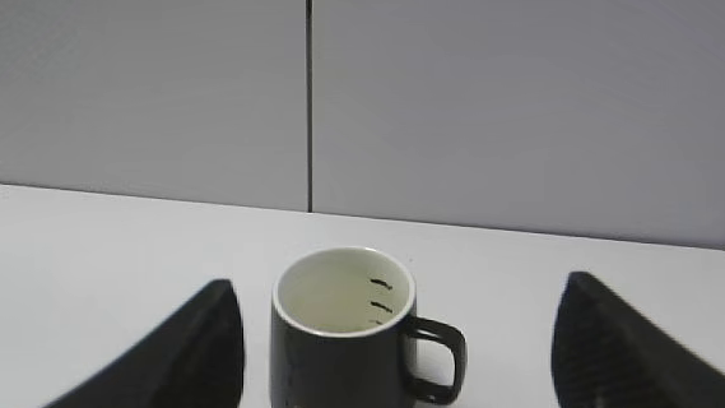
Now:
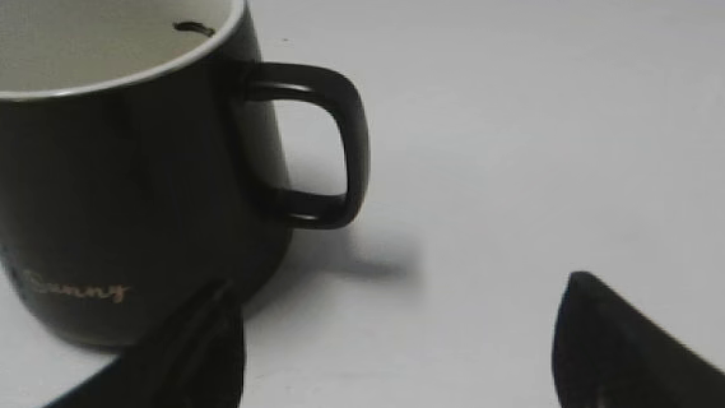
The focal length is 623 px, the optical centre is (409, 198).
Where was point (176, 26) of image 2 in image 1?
[371, 280]
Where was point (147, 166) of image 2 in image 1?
[366, 368]
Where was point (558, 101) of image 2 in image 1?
hidden
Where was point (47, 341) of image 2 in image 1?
out of view
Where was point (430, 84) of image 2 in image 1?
[502, 308]
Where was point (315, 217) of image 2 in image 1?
[434, 397]
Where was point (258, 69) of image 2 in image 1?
[417, 322]
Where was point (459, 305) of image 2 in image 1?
out of view
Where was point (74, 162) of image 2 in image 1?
[338, 364]
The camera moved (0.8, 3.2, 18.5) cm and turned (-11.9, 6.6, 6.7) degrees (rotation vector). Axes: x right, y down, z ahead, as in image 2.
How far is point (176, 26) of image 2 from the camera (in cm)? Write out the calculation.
Match in image 1: (371, 280)
Lens distortion: small
Corrected for the turn = (371, 280) rotated by (11.9, -6.6, -6.7) degrees = (301, 159)
Parallax in y = 159 - 26 = 133 px
Pixels from centre = 159 - 198 = -39 px
Depth = (focal length * move down - pixels from centre * move ahead) / parallax = (623 * 3.2 - (-39) * 18.5) / 133 = (1993.6 - (-721.5)) / 133 = 2715.1 / 133 = 20.4 cm
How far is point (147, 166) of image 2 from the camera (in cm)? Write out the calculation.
Match in image 1: (366, 368)
Lens distortion: small
Corrected for the turn = (366, 368) rotated by (11.9, -6.6, -6.7) degrees = (308, 244)
Parallax in x = 308 - 147 = 161 px
Pixels from centre = 308 - 409 = -101 px
Depth = (focal length * move right - pixels from centre * move ahead) / parallax = (623 * 0.8 - (-101) * 18.5) / 161 = (498.4 - (-1868.5)) / 161 = 2366.9 / 161 = 14.7 cm
